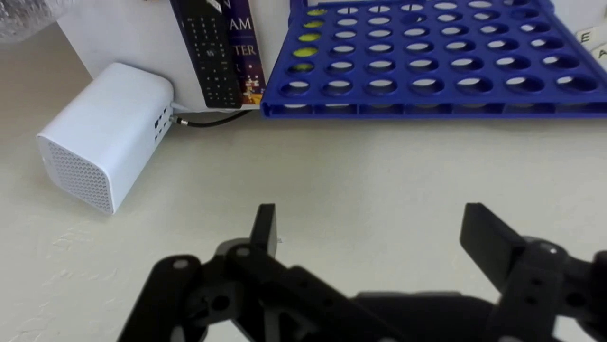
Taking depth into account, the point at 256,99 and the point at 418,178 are 11 inches apart.
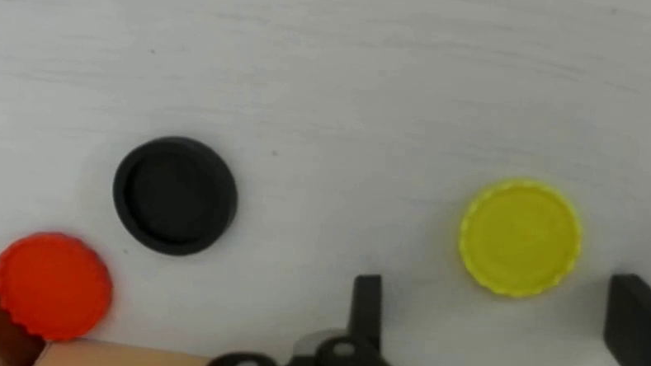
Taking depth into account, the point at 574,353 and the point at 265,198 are 4 inches apart.
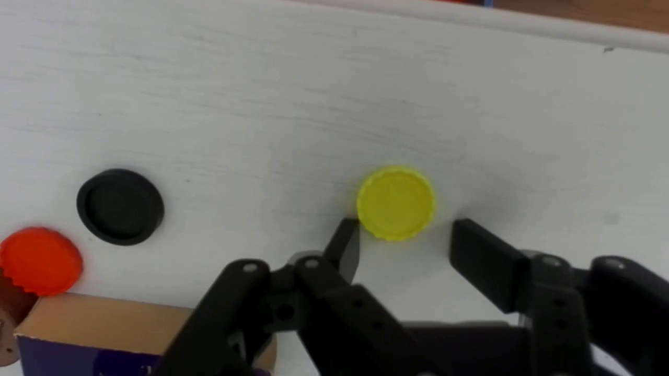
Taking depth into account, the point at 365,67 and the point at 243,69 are 2 inches apart.
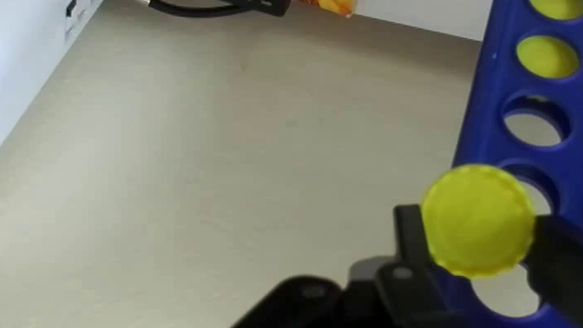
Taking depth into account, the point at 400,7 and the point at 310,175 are 5 inches apart.
